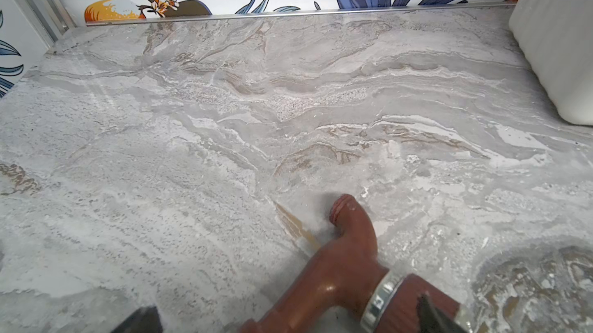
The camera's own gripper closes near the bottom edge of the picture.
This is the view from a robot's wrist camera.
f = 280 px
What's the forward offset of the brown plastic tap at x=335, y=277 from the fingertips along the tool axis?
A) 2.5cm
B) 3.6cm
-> B
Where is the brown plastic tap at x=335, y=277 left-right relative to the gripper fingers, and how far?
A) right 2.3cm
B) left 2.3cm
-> A
